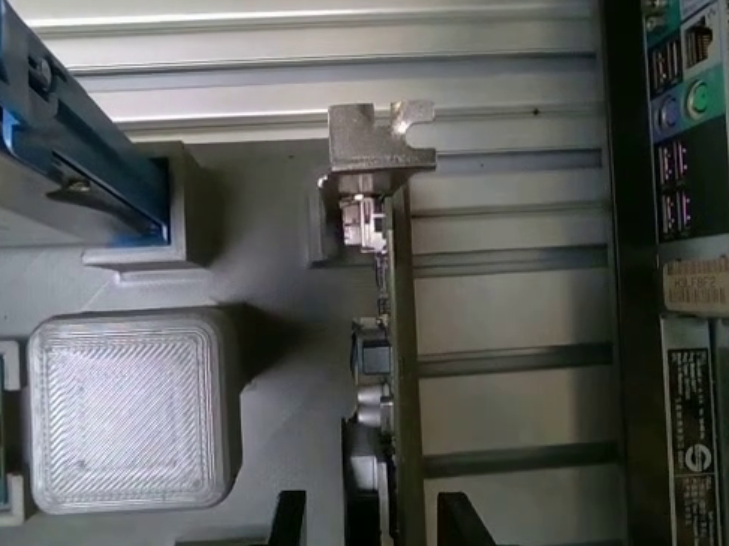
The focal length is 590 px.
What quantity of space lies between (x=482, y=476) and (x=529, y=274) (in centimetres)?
8.2

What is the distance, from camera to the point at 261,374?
221 mm

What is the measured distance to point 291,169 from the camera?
227mm

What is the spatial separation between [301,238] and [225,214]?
0.031m

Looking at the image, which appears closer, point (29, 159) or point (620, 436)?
point (29, 159)

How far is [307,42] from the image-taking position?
0.236 m

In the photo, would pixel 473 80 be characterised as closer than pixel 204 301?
No

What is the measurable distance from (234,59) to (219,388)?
18.4 cm

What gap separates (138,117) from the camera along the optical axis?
0.745 feet

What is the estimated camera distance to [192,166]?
195 millimetres

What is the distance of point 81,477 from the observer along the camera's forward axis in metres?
0.078

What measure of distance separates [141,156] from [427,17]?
139 millimetres

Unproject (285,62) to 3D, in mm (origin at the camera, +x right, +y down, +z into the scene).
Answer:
(-32, -84, 235)

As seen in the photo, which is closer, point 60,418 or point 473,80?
point 60,418

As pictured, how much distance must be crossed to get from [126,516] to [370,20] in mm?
215

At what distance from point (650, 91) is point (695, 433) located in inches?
5.06

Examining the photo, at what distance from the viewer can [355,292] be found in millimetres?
227

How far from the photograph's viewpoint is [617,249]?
8.99 inches

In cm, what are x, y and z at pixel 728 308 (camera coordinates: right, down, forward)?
(11.4, 1.1, 19.2)

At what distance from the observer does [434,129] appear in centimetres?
24.0

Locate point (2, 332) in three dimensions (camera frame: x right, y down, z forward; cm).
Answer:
(-13.5, 2.2, 21.0)

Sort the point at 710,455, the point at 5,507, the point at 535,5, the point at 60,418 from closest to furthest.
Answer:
the point at 60,418 → the point at 5,507 → the point at 710,455 → the point at 535,5

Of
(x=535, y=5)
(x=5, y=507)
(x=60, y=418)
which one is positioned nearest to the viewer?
(x=60, y=418)
